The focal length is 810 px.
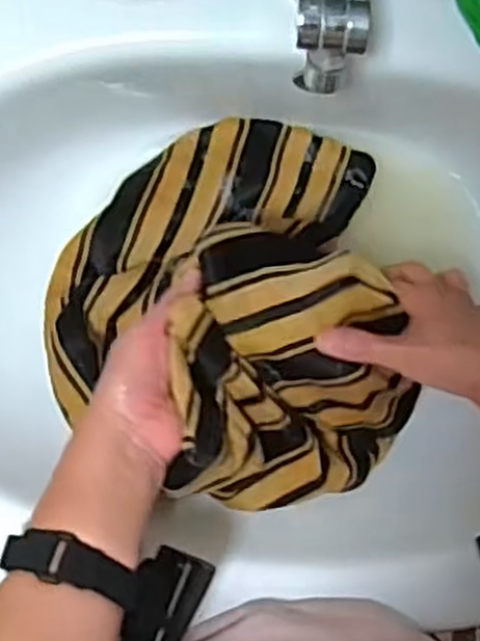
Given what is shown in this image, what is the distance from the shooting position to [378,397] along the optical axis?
21.81 inches

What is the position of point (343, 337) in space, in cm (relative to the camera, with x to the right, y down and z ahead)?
(6.5, 1.1, 50.0)

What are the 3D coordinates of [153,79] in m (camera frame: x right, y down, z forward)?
(-0.065, -0.185, 0.655)

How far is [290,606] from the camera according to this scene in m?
0.504

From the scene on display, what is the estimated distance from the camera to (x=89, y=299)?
61.2 cm

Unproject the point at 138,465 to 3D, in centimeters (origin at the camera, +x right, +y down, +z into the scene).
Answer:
(-5.7, 8.4, 46.6)

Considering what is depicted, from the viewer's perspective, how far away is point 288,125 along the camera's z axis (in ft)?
2.189

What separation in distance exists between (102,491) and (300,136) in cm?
35.2

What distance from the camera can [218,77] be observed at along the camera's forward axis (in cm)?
65.0

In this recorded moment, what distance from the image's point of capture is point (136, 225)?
0.638 metres

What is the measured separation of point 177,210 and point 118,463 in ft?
0.805

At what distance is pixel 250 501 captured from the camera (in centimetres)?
56.9

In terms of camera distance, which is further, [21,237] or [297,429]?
[21,237]

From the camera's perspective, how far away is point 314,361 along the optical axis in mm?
508

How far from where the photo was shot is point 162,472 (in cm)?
48.1

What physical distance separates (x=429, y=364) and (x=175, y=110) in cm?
31.3

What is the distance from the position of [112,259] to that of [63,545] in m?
0.260

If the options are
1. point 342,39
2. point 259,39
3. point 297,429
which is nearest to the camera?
point 342,39

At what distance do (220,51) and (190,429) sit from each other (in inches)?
12.06

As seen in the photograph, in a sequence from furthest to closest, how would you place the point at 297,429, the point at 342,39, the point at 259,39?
the point at 259,39 → the point at 297,429 → the point at 342,39

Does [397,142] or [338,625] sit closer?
[338,625]

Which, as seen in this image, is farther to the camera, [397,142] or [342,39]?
[397,142]
